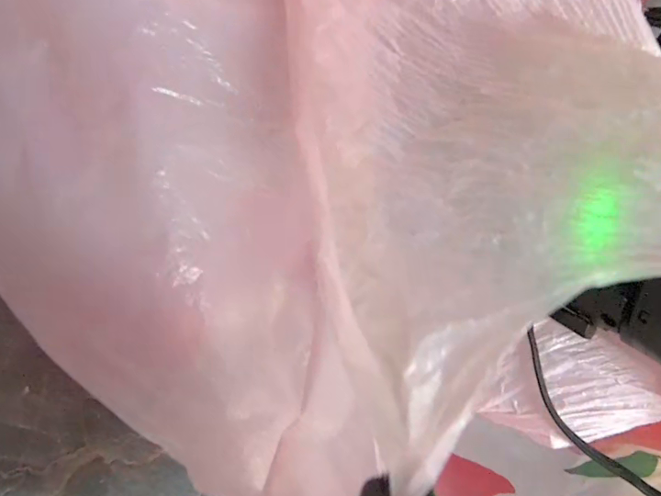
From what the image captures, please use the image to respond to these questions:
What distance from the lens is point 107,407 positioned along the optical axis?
209 millimetres

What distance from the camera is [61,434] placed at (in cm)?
20.2

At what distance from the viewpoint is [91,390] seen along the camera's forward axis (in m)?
0.207

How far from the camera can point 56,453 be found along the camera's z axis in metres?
0.200
